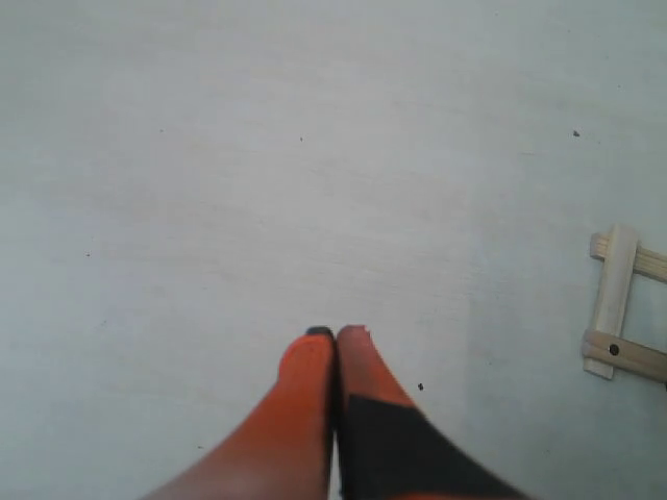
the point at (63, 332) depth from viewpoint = 0.281 metres.
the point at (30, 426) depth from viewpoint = 0.263 metres.
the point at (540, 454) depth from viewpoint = 0.320 metres.
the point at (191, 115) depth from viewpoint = 0.340 metres.
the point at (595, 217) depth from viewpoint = 0.391 metres.
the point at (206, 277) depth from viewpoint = 0.308 metres.
